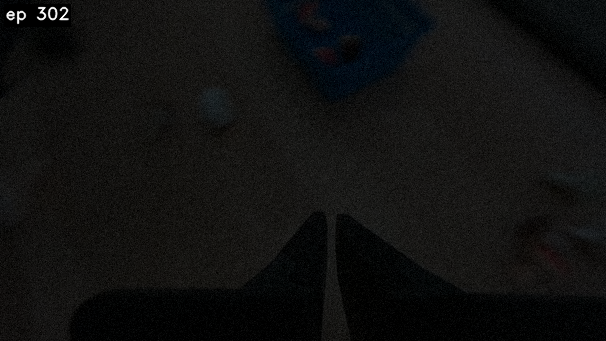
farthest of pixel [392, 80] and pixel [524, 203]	pixel [392, 80]
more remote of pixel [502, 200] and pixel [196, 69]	pixel [196, 69]
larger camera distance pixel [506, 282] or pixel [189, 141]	pixel [189, 141]
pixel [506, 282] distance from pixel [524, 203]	7 cm
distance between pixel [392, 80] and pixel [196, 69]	21 cm
